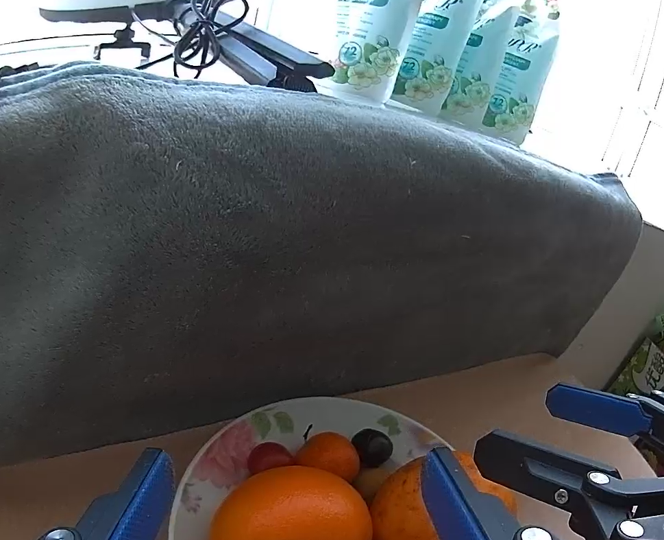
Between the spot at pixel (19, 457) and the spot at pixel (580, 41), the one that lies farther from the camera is the spot at pixel (580, 41).
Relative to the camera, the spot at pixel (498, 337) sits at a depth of 0.326 meters.
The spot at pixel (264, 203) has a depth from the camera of 0.157 meters.
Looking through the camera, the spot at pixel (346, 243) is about 0.190 meters away.
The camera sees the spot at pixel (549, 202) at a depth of 0.253 meters.
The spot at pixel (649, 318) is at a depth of 0.575 meters.
